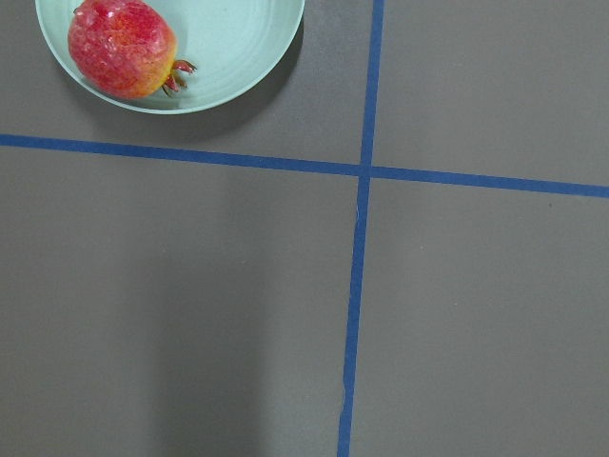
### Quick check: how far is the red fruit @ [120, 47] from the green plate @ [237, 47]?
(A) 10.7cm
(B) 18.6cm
A

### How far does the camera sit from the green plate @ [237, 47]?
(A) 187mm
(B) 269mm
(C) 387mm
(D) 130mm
C

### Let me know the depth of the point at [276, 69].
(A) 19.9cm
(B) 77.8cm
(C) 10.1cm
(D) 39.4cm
D

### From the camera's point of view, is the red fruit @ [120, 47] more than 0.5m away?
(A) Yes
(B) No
B

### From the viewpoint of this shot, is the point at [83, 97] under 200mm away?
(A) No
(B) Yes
A

